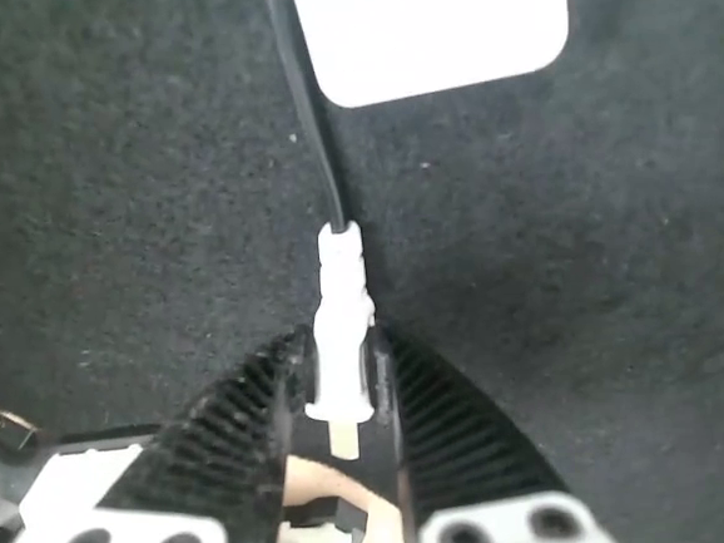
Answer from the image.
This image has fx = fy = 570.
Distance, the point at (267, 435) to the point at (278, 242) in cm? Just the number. 3.8
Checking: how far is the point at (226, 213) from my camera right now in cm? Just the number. 11.1
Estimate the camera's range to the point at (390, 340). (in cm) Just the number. 12.0
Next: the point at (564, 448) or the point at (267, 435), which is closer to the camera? point at (267, 435)
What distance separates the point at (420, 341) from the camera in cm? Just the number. 12.0
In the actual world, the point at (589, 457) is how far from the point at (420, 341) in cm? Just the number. 5.8
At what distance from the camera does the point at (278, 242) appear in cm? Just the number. 11.4
